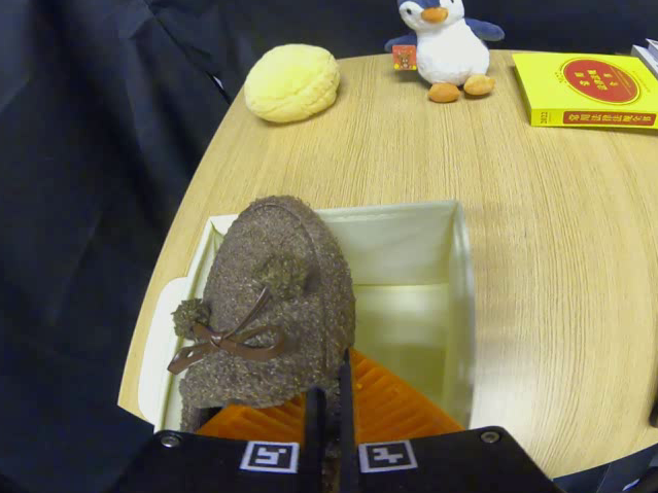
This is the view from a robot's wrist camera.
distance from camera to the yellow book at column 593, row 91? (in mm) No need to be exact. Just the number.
336
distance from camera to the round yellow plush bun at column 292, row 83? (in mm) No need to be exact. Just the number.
460
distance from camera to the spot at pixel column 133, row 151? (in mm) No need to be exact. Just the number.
819
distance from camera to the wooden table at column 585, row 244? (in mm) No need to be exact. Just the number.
313
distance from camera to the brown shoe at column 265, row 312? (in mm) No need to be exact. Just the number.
132
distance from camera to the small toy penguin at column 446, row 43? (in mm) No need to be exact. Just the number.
399
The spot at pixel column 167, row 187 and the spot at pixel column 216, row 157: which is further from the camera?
spot at pixel column 167, row 187
